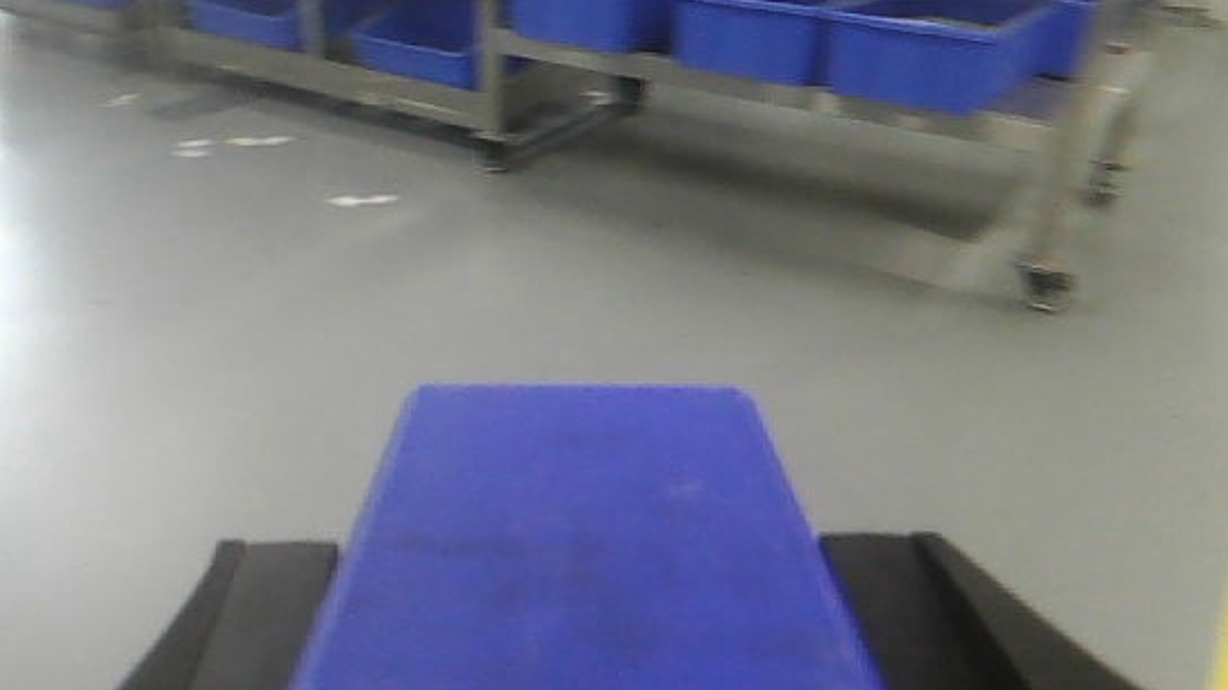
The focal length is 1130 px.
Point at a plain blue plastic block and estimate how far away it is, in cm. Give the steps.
Position in the image: (586, 672)
Edge pixels: (312, 637), (859, 637)
Size in pixels = 859 − 312 = 547 px
Actual size ≈ 4.2 cm
Distance from the camera = focal length × actual size ÷ size in pixels = 1130 × 4.2 ÷ 547 = 8.7 cm
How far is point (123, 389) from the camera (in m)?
1.959
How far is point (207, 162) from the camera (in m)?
2.868
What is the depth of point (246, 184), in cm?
275.0
